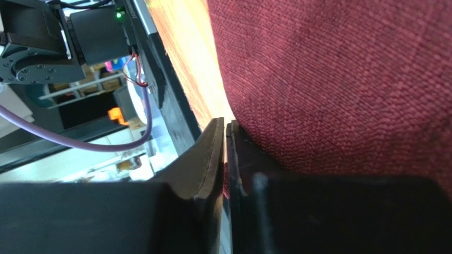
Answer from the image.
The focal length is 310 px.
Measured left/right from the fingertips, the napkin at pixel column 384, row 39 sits 1.2 inches to the right.
